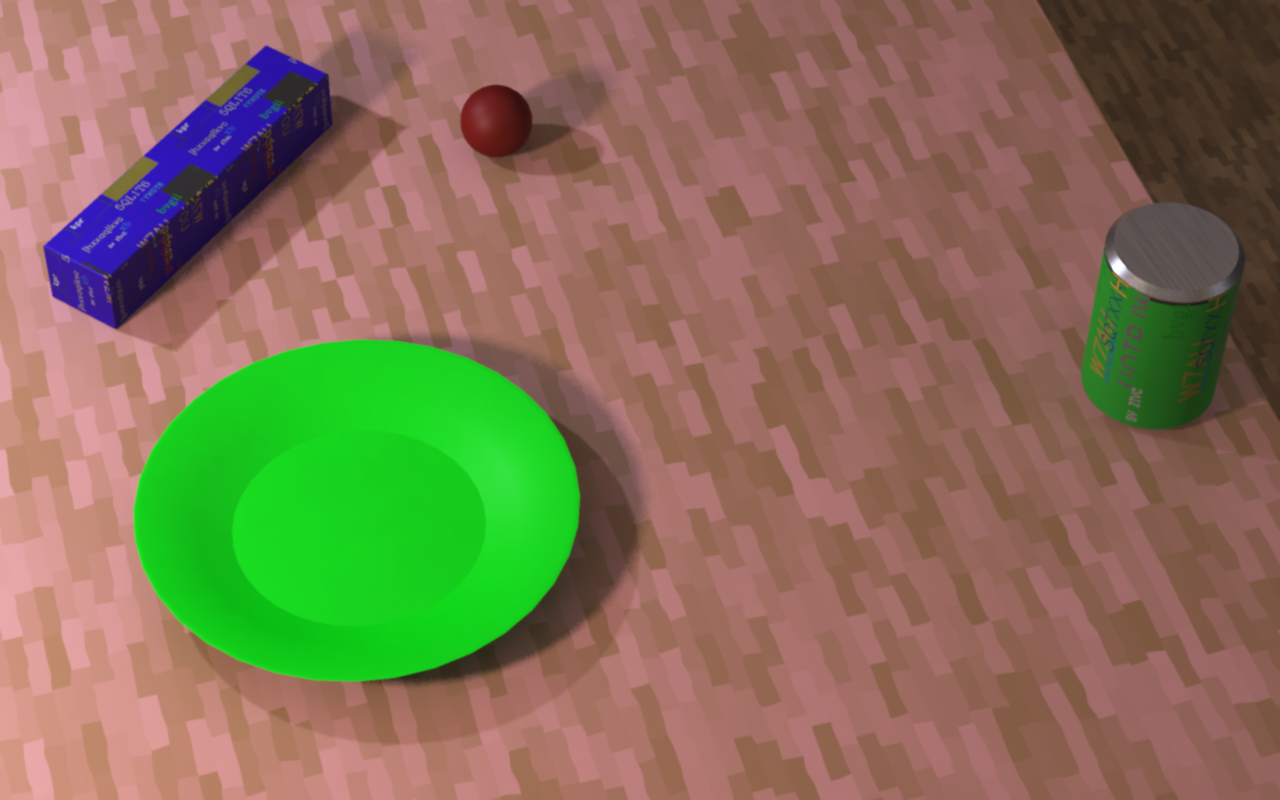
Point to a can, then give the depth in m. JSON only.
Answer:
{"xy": [1161, 315], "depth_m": 1.581}

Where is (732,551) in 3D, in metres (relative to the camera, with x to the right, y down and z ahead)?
(0.049, 0.080, 1.591)

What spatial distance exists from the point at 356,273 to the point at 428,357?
9.9cm

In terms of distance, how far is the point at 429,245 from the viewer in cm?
173.8

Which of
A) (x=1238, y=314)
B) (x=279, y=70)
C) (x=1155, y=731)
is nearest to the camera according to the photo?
(x=1155, y=731)

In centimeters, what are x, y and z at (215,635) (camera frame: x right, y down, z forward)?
(-21.4, 11.9, 152.1)

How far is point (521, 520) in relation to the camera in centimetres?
158.8

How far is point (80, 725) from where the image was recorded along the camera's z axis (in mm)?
1509

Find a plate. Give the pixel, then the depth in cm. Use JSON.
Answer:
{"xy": [356, 510], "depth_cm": 160.0}

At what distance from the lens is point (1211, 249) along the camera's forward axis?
1.592 metres

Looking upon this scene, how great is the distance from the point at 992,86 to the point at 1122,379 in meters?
0.281

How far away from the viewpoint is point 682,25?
73.64 inches

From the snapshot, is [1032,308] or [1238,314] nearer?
[1032,308]

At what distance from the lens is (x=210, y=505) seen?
159.5cm

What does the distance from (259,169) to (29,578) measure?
0.306 m

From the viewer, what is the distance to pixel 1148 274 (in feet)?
5.179

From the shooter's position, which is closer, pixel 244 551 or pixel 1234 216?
pixel 244 551

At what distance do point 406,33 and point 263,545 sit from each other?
0.415 m

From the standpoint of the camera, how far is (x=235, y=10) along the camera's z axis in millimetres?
1873
